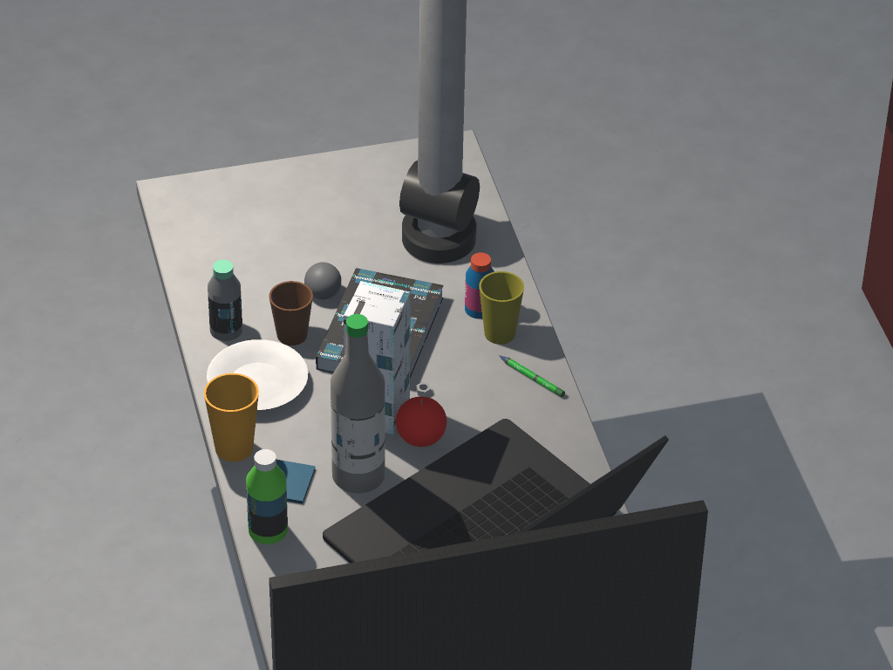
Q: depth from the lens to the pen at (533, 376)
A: 4.40m.
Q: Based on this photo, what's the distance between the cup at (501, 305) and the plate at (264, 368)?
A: 0.36m.
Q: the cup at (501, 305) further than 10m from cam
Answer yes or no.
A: No.
